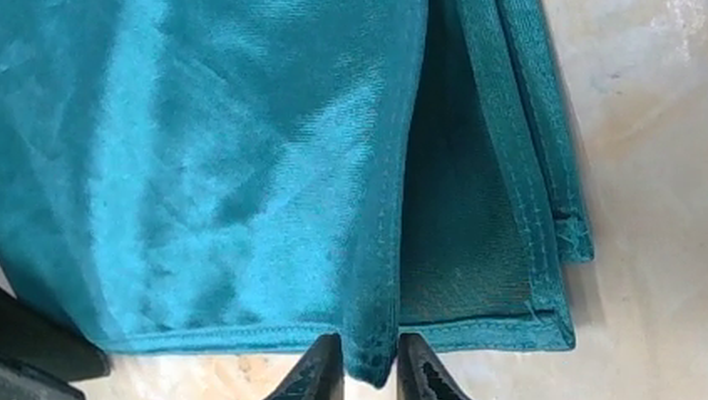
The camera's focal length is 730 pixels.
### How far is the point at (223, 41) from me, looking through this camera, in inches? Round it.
around 8 in

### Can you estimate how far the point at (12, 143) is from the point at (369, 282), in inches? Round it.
around 7 in

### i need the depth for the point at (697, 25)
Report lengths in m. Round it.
around 0.13 m

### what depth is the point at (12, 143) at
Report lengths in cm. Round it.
around 28 cm

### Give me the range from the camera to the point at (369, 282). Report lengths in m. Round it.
around 0.18 m

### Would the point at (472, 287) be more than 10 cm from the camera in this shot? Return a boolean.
true

